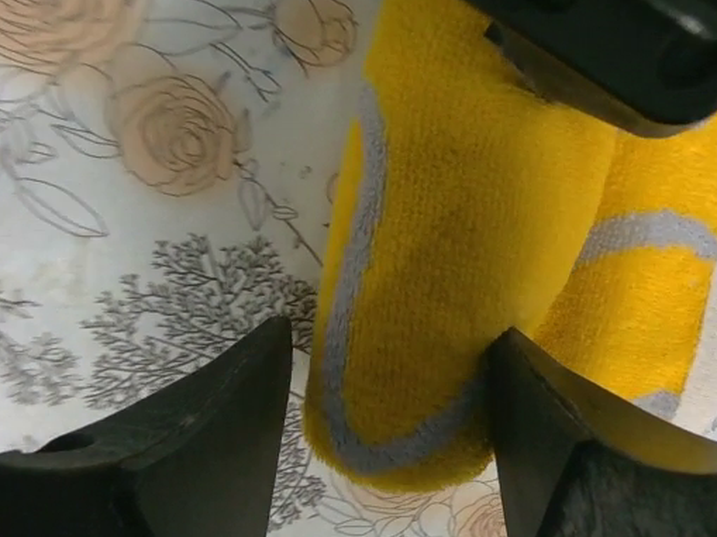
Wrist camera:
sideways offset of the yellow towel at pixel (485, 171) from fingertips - Right by 0.019 meters
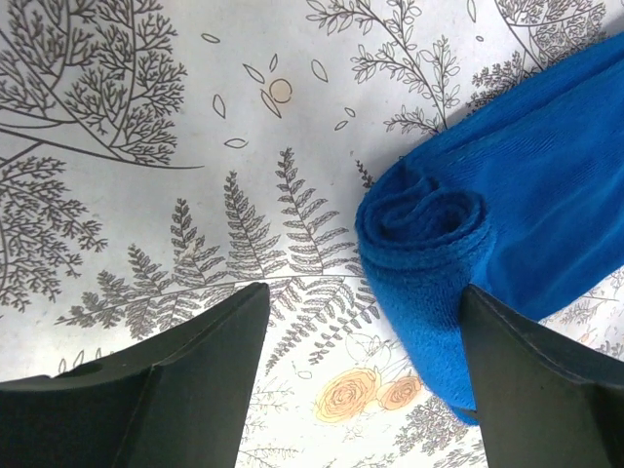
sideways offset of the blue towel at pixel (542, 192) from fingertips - Right by 0.088 meters
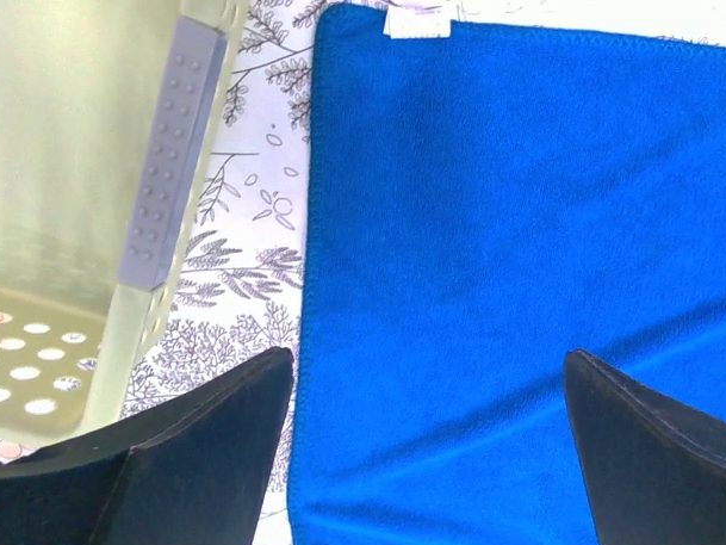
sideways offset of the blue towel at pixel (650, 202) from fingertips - Right by 0.107 meters
